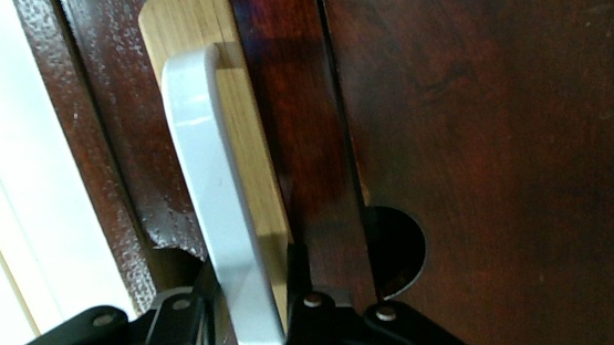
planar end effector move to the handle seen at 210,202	0.010m left / 0.032m up
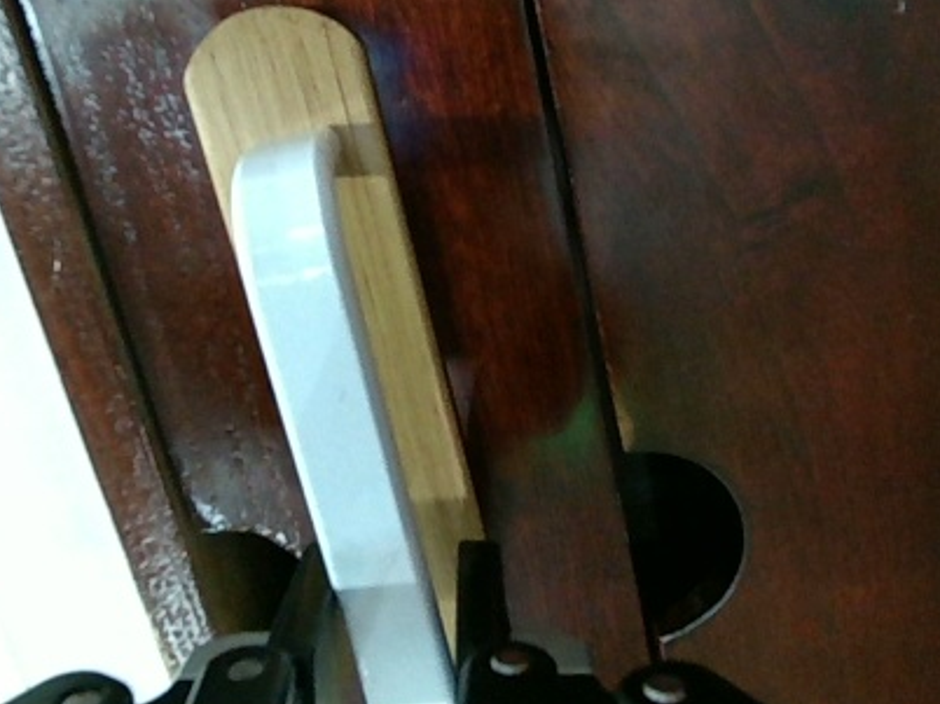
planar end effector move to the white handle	0.008m left / 0.039m up
